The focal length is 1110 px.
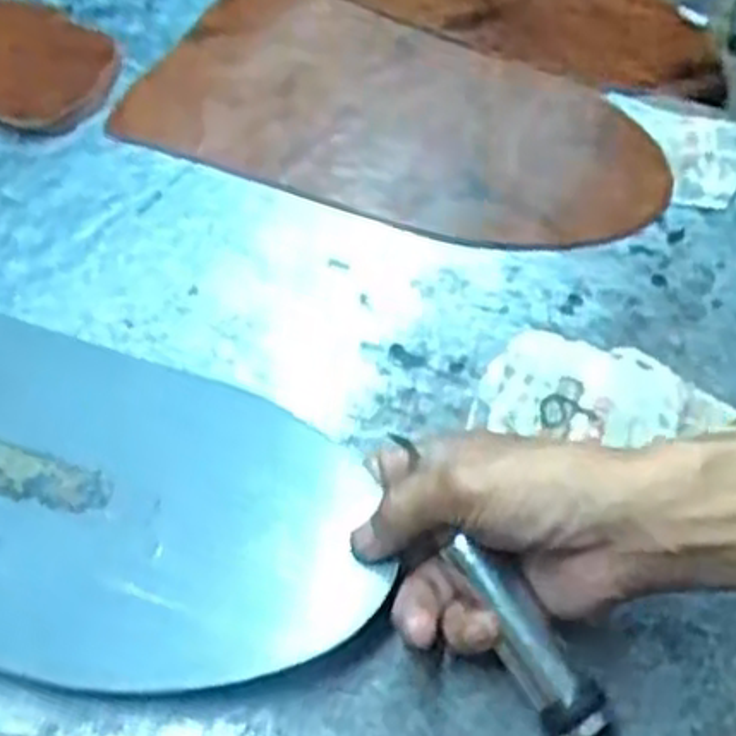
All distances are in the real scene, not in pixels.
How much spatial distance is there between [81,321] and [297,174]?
0.148 meters

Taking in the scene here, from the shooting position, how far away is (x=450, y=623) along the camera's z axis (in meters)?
0.445

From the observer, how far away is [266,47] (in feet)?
2.228

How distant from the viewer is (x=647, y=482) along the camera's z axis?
41.0 centimetres

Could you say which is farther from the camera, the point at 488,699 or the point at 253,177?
the point at 253,177

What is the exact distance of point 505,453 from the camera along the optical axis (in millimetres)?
427

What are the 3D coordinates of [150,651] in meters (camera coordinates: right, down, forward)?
(-0.085, 0.111, 0.439)

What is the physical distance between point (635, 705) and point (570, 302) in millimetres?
214

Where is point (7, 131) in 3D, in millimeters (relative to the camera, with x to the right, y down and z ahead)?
(-201, -133, 632)

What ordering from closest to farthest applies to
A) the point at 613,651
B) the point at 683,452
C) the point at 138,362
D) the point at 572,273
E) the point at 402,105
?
the point at 683,452 < the point at 613,651 < the point at 138,362 < the point at 572,273 < the point at 402,105

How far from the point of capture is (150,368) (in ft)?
1.716

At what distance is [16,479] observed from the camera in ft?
1.600

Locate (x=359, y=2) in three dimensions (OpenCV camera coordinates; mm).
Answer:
(-5, -234, 713)

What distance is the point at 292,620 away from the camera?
442 mm

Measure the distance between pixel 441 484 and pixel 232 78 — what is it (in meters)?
0.344

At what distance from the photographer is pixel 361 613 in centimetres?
44.1

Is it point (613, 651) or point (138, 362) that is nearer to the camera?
point (613, 651)

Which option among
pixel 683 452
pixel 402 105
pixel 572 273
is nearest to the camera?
pixel 683 452

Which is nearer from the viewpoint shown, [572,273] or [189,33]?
[572,273]

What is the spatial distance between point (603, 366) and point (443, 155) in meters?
0.162

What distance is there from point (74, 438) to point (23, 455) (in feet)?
0.075

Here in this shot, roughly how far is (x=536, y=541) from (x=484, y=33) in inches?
15.94

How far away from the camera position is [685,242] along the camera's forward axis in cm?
59.5
